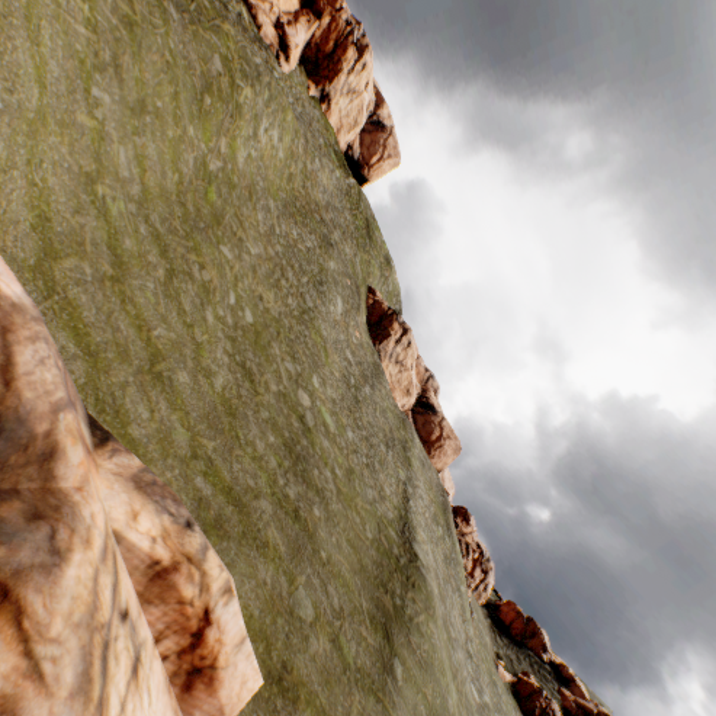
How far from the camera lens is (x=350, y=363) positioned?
138 ft

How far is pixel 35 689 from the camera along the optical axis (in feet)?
14.3

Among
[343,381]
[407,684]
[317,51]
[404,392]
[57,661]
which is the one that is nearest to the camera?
[57,661]

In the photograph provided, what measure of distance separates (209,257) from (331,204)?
3883 cm

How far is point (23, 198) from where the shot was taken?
38.9ft

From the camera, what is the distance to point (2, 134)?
1096 centimetres

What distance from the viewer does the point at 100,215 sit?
50.4ft

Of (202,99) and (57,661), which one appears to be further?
(202,99)

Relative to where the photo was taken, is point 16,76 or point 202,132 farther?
point 202,132

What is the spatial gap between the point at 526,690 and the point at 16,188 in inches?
2236

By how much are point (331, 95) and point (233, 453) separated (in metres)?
64.1

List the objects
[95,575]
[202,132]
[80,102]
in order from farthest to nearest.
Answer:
[202,132], [80,102], [95,575]

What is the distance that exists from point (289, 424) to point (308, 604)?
376 inches

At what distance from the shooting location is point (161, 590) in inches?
322

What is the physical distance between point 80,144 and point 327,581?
678 inches

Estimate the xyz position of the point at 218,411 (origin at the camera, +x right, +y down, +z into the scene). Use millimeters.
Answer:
(-5378, 2137, 17972)

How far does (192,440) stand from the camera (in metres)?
15.4

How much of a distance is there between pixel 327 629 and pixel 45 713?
13409mm

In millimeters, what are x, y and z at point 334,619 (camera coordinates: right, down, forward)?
(-885, 9900, 16813)

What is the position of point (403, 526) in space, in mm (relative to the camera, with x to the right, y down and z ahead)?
(3056, 11534, 30704)

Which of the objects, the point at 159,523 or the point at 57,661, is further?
the point at 159,523

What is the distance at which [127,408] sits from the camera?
42.3 ft

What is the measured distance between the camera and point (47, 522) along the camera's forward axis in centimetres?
572
